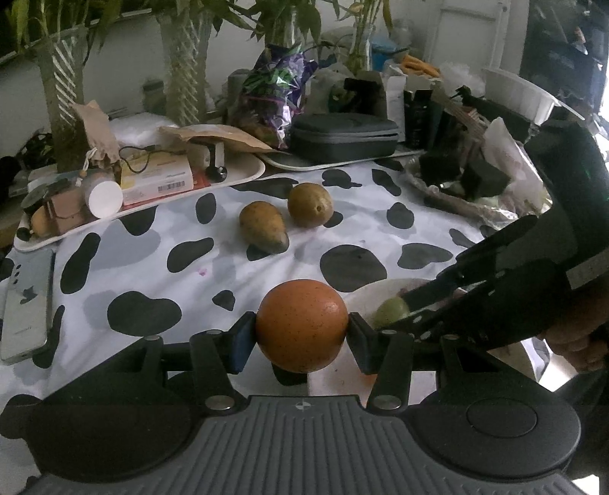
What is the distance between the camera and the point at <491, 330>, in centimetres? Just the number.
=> 11.8
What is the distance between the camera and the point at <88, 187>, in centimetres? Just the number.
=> 28.7
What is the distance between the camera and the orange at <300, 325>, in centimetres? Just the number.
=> 12.6
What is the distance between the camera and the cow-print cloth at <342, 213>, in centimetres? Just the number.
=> 38.0
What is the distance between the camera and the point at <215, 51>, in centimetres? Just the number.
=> 76.0
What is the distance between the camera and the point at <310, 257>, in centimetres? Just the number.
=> 30.9
